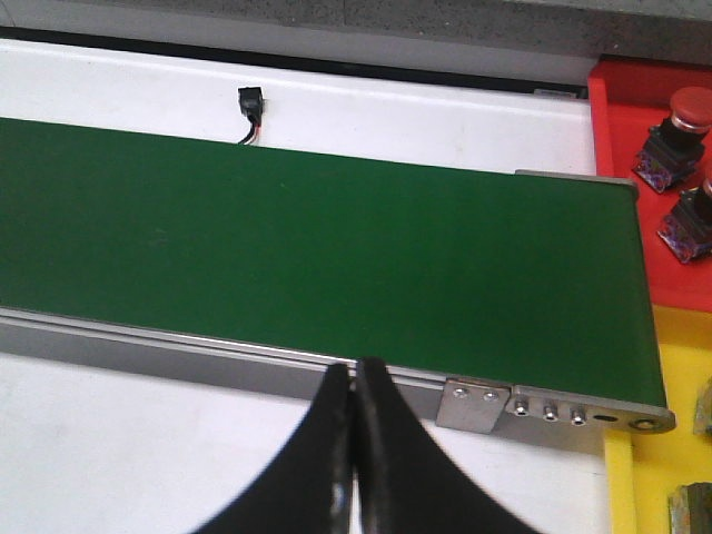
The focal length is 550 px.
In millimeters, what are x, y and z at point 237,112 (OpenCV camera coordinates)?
(-107, -131, 510)

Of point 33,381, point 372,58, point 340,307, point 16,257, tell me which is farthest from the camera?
point 372,58

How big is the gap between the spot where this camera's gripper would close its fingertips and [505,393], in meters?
0.187

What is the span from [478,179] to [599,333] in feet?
0.403

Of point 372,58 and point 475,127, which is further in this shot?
point 372,58

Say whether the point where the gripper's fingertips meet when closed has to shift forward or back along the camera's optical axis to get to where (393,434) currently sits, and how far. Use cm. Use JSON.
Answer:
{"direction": "back", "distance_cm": 3.4}

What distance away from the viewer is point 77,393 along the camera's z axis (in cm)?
35.8

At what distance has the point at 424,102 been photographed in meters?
0.513

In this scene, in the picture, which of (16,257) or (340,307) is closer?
(340,307)

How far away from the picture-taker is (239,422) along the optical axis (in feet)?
1.129

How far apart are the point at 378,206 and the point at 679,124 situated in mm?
228

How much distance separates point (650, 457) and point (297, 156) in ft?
0.945

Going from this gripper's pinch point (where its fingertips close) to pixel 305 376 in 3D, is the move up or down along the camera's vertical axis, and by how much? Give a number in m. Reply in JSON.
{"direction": "down", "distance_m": 0.038}

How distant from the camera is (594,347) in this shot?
0.293 metres

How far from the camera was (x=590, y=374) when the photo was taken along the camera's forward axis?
0.285 meters

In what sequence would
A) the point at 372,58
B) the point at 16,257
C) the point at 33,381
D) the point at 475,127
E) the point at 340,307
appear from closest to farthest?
the point at 340,307 < the point at 16,257 < the point at 33,381 < the point at 475,127 < the point at 372,58

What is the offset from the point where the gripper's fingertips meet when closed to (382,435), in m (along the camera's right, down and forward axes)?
(0.001, -0.005, -0.034)

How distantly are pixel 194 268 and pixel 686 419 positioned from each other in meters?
0.311

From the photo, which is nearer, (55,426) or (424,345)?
(424,345)

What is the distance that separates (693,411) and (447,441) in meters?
0.152

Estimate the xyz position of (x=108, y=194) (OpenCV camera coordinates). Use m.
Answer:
(-0.161, -0.039, 0.363)

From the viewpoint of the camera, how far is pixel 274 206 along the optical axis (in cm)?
35.4

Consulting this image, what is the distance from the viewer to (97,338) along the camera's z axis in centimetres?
32.3

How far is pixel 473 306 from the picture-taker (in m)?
0.309

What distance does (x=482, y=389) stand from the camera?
0.934 ft

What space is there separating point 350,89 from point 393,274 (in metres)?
0.267

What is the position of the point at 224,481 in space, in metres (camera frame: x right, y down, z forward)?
(-0.075, 0.133, 0.324)
